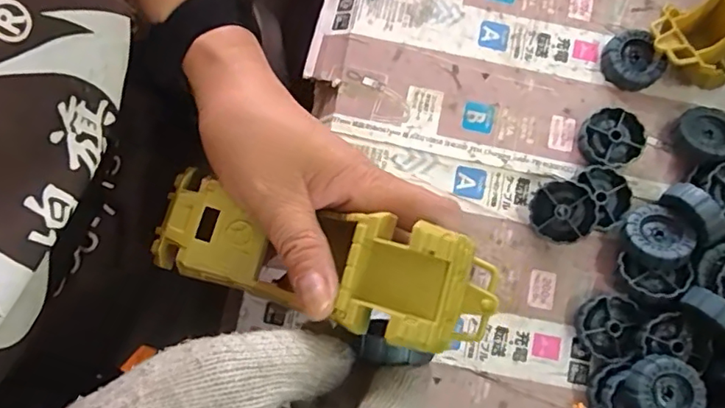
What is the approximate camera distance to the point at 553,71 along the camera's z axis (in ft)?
1.209

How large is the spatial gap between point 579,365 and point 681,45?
20.5 centimetres

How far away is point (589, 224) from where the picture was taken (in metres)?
0.329

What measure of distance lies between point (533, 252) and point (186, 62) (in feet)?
0.764

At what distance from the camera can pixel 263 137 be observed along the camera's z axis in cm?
24.6

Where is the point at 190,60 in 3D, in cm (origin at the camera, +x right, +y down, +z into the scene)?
(-8.5, -7.1, 26.7)

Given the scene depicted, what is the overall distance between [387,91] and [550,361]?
0.656 feet

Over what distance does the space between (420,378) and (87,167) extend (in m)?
0.181

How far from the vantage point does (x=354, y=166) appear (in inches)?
10.11

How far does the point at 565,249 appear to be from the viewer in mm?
347

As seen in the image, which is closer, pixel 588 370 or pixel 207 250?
pixel 207 250

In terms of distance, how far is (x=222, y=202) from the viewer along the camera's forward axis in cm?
27.0

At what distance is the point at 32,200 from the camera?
227mm

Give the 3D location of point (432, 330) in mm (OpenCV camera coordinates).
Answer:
(29, 53, 229)

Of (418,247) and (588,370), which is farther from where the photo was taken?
(588,370)

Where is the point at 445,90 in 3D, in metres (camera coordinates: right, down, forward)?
(0.055, -0.075, 0.363)

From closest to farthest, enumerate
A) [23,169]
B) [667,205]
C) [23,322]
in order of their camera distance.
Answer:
[23,169], [23,322], [667,205]

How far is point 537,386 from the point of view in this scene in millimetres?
336

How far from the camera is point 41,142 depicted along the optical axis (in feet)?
0.758

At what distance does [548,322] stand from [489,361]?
4.5 cm

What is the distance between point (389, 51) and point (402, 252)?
182 mm

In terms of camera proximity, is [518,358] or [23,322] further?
[518,358]

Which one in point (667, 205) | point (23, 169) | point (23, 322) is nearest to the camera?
point (23, 169)
